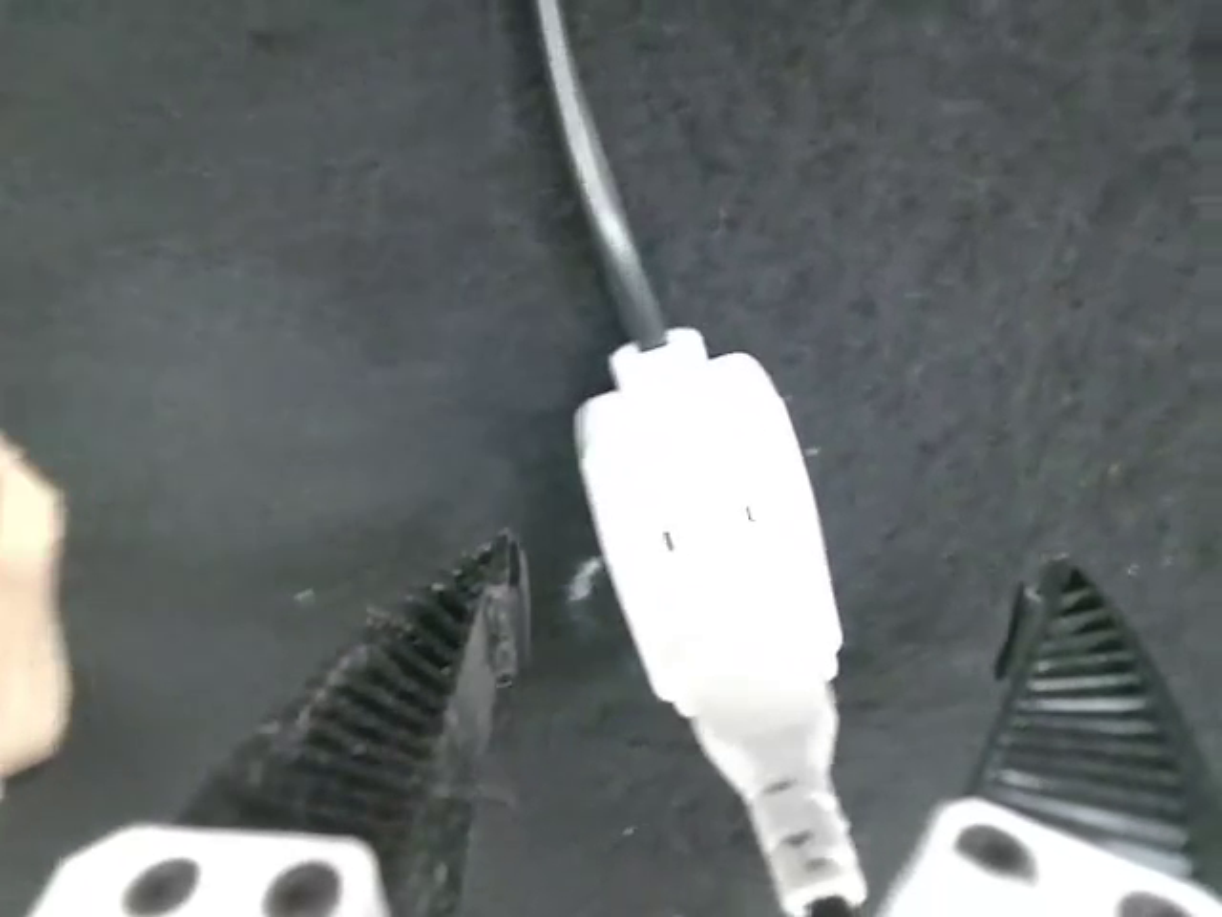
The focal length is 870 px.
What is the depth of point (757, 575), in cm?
11.8
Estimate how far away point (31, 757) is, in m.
0.15
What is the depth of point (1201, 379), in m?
0.15
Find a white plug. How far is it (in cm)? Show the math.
Position in the image: (713, 553)
Endpoints: (638, 651), (833, 597)
Size in the image = √((833 - 638)² + (651 - 597)²) = 202 px
Actual size ≈ 2.9 cm
Distance from the camera = focal length · actual size / size in the image = 870 · 2.9 / 202 = 12.5 cm
